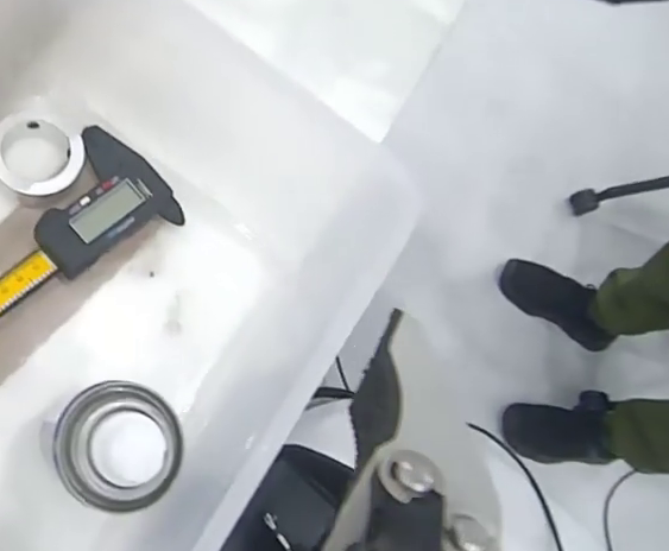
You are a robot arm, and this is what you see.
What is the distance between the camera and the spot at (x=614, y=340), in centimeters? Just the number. 148.8
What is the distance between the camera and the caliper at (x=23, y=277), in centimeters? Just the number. 24.8
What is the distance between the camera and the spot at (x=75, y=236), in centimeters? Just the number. 26.0
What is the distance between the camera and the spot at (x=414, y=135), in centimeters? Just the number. 141.5
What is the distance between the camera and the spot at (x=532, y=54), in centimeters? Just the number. 167.2
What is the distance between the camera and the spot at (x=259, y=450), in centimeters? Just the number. 20.9
